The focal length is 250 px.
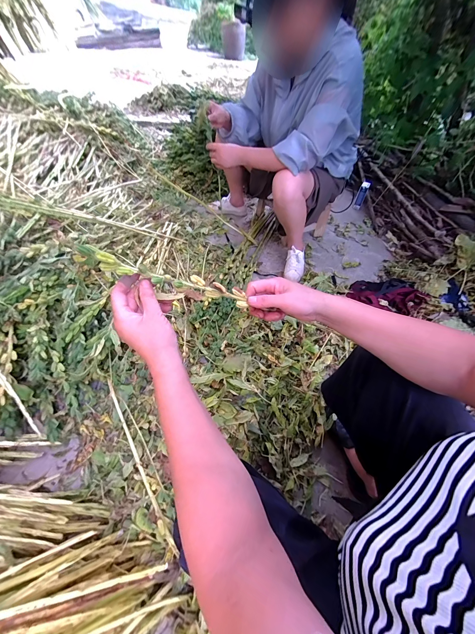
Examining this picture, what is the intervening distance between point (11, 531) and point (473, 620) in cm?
66.9

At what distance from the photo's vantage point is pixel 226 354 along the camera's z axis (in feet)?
2.578

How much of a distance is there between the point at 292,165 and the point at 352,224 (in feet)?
2.070

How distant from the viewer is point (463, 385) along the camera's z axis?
319 mm

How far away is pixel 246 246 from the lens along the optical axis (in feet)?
3.634

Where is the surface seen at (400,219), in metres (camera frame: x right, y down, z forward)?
(0.772, -0.460, 1.178)

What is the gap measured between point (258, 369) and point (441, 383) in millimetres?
474

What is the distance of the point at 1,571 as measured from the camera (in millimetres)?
397

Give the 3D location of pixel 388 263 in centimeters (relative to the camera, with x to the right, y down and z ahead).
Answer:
(65.9, -23.3, 108.6)

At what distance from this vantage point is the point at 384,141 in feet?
4.004

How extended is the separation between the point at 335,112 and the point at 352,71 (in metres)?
0.088

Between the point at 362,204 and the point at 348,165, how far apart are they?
45.7cm

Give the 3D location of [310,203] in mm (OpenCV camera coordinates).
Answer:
(265, -413, 903)

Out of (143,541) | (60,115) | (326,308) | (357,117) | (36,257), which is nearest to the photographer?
(326,308)

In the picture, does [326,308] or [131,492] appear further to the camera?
[131,492]

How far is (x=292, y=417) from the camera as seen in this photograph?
2.243 feet

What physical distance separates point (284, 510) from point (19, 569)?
0.443m

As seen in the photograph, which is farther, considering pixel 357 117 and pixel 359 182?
pixel 359 182

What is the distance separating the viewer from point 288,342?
0.832m

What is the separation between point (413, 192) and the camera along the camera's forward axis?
1178 mm

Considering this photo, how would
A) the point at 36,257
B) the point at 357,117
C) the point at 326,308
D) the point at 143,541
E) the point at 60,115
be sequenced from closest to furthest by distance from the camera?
the point at 326,308 < the point at 143,541 < the point at 36,257 < the point at 357,117 < the point at 60,115

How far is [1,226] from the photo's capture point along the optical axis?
2.236 feet

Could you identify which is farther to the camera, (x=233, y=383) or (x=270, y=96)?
(x=270, y=96)
